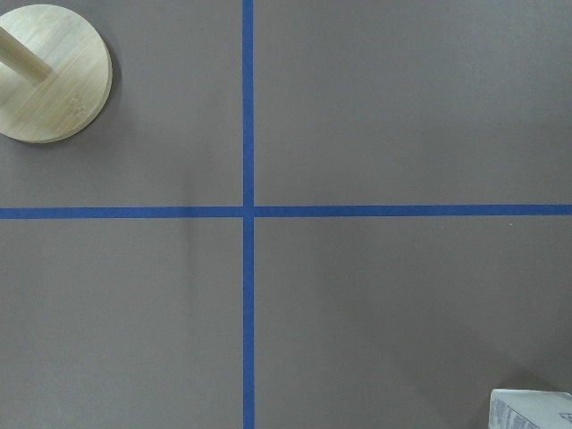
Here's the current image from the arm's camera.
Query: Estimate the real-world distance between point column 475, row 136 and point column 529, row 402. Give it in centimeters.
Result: Straight line: 23.9 cm.
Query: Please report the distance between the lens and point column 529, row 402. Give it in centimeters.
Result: About 35.0 cm.
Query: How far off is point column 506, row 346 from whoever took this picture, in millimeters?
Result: It's about 380 mm away.
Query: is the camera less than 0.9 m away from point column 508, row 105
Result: Yes.
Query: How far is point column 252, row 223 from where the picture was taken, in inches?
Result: The depth is 15.1 in.
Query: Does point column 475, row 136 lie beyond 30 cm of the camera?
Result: Yes.
